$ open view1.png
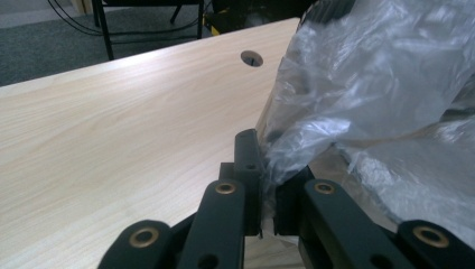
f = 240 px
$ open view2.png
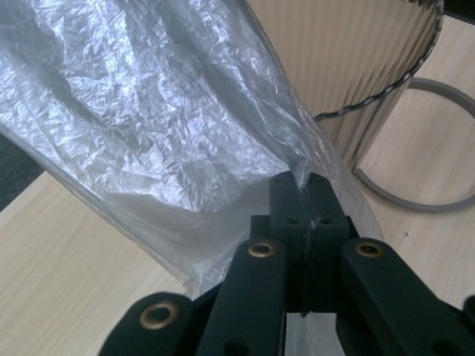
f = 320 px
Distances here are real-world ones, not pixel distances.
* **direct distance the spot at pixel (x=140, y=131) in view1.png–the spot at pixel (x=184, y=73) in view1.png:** 14 centimetres.
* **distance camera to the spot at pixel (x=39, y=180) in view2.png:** 47 centimetres.
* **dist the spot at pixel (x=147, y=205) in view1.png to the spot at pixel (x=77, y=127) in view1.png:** 15 centimetres.
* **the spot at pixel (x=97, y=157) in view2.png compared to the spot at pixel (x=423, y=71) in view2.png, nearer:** The spot at pixel (x=97, y=157) in view2.png.
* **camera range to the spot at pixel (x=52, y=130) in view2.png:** 12 centimetres.
